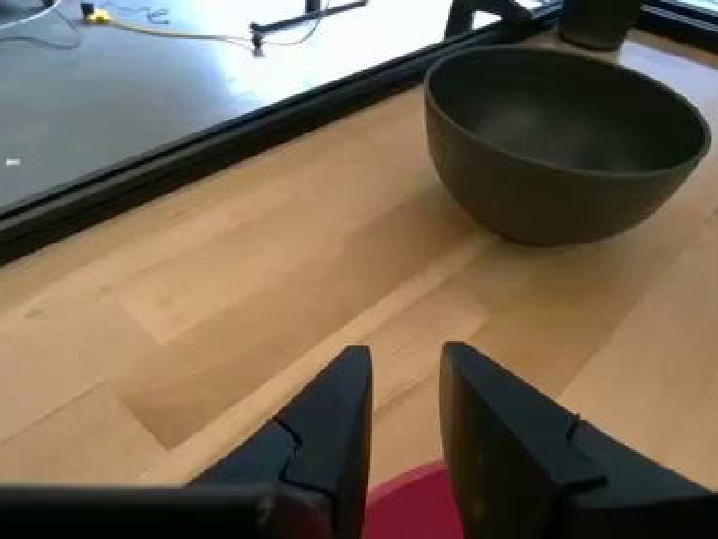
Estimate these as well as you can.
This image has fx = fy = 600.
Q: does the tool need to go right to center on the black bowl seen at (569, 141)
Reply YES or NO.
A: YES
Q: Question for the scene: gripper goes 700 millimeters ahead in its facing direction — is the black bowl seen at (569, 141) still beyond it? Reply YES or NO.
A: NO
